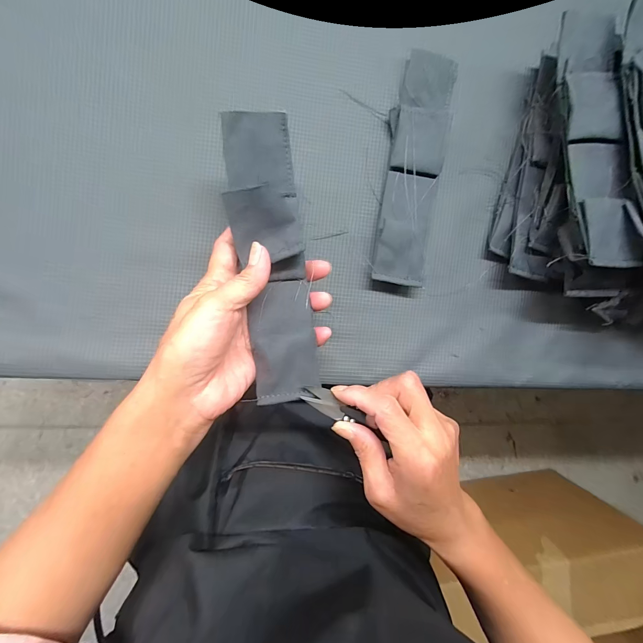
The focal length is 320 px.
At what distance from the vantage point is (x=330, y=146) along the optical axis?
0.940 feet

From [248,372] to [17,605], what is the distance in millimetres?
170

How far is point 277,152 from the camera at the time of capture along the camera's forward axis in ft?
0.724

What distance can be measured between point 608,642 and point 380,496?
1445 millimetres

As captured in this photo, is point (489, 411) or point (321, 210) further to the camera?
point (489, 411)

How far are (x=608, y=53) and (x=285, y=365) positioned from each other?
346 millimetres

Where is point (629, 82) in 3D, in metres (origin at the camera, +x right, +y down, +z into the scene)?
(0.225, -0.175, 0.238)

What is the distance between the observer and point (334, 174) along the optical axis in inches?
11.27

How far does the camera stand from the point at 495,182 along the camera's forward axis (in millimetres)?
297

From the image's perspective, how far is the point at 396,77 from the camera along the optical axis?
0.283m

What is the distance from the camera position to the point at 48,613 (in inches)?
7.03

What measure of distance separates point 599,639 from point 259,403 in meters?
1.519

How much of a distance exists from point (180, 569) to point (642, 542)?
1.262 m

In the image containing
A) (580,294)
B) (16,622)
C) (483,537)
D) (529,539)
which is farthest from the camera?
(529,539)

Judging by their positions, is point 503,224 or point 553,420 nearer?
point 503,224

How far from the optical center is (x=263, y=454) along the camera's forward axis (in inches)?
12.05

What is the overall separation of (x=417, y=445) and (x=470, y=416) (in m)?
1.127

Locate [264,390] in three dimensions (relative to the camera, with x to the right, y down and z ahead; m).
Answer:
(-0.039, 0.048, 0.226)

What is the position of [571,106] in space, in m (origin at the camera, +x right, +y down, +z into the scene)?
(0.190, -0.163, 0.247)

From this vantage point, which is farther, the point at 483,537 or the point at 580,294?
the point at 580,294

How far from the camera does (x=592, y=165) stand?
0.247m

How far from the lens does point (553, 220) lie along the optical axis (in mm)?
270

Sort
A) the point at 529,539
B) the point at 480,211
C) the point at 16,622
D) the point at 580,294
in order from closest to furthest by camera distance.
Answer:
the point at 16,622 → the point at 580,294 → the point at 480,211 → the point at 529,539
